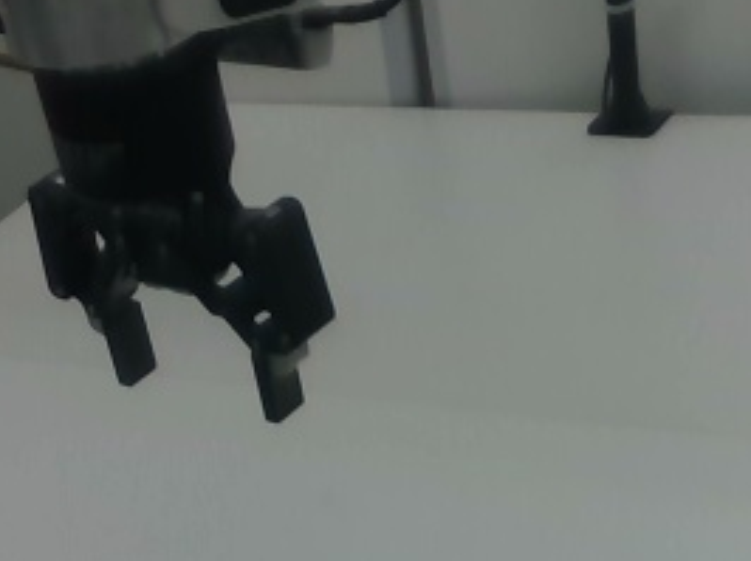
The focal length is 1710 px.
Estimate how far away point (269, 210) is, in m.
0.698
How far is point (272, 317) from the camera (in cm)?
71.8
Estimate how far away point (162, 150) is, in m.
0.690
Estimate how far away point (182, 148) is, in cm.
69.3
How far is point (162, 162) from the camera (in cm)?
69.2
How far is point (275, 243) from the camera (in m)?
0.699
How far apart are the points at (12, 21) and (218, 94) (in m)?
0.088
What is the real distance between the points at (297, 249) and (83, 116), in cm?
10.1
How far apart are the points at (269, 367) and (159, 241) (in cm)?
7.2
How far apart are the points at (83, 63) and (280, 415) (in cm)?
17.8
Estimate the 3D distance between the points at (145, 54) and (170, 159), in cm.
4.2
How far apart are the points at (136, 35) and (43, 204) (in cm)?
13.3
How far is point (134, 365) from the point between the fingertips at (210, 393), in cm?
4.4
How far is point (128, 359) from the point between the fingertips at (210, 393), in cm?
4.5
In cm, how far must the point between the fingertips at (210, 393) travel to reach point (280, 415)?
4.9
